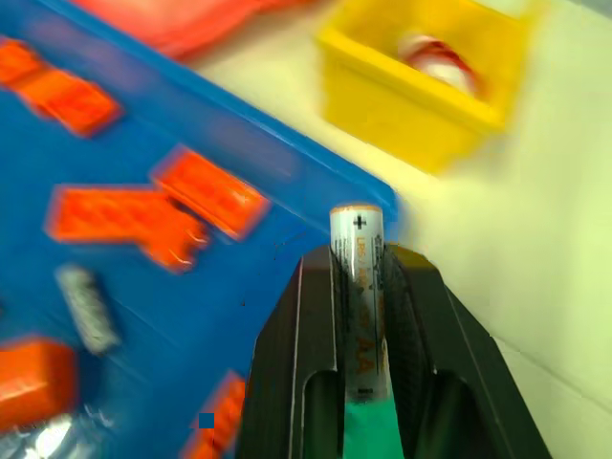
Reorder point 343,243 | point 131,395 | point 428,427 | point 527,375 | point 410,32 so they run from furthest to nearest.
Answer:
point 410,32 > point 527,375 > point 131,395 > point 343,243 > point 428,427

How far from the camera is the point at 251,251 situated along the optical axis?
0.221 metres

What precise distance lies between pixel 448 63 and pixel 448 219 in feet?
0.365

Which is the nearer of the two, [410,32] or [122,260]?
[122,260]

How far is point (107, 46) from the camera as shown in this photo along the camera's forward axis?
0.742ft

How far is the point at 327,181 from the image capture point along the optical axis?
0.209 meters

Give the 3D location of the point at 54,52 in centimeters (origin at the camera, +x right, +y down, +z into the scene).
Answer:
(-17.0, -12.1, 25.6)

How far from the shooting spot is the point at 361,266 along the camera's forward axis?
91 mm

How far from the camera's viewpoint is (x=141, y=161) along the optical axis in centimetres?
23.5

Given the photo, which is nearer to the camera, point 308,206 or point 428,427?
point 428,427

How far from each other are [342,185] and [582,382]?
7.45 inches

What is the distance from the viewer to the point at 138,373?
184 mm

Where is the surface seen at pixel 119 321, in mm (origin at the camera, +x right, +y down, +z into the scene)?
(-94, 48, 193)

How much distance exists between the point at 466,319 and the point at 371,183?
13.9 centimetres

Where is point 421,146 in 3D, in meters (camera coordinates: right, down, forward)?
(0.081, -0.056, 0.257)

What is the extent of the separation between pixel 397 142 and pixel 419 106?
0.037 meters

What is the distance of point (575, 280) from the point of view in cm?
25.5

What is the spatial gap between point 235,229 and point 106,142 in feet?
0.335

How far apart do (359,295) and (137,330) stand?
0.147 metres

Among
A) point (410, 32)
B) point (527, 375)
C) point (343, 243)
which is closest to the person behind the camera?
point (343, 243)

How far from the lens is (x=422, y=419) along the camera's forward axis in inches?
2.48

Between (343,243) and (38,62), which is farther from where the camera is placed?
(38,62)

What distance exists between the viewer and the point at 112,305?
19.6cm
